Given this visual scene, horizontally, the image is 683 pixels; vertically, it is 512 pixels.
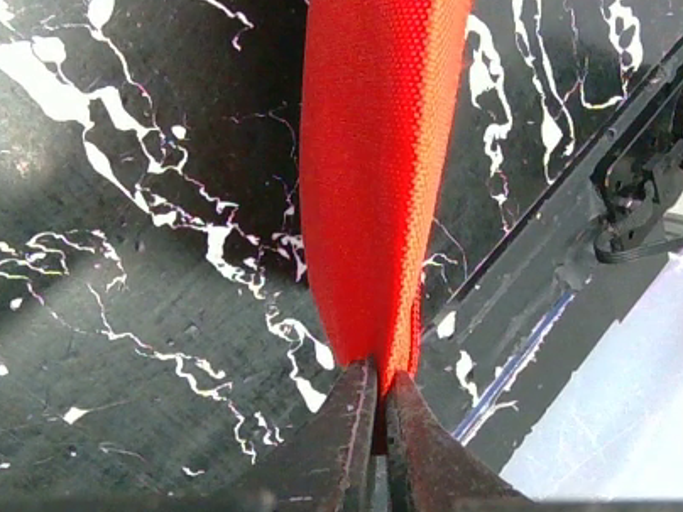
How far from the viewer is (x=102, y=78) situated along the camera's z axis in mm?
202

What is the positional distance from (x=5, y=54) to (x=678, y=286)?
44.4 cm

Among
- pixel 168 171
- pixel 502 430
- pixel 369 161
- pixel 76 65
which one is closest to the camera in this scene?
pixel 369 161

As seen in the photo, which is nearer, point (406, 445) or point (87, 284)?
point (406, 445)

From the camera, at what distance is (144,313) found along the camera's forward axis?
0.744ft

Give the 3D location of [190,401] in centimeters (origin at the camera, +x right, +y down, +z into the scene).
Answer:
(-5.5, 5.4, 24.5)

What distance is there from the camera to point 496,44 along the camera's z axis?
0.296m

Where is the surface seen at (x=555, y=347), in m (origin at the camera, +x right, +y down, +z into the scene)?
(0.127, 0.054, 0.384)

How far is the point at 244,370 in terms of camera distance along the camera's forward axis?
25.6 centimetres

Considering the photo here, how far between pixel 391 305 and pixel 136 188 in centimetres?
11.7

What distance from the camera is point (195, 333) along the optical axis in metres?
0.240

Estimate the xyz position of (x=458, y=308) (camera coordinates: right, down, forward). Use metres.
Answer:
(0.059, 0.026, 0.325)

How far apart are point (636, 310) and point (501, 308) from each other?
0.148 m

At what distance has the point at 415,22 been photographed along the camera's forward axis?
5.34 inches

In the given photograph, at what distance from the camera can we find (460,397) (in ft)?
1.127

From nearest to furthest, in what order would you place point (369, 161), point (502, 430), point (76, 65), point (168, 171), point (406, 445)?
point (406, 445) → point (369, 161) → point (76, 65) → point (168, 171) → point (502, 430)

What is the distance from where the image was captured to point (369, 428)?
0.107 metres

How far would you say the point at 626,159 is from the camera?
0.374m

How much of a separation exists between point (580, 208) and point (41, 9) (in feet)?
0.928

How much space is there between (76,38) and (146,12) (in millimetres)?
22

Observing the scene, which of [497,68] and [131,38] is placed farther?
[497,68]

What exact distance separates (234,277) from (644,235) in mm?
284

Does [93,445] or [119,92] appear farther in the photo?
[93,445]
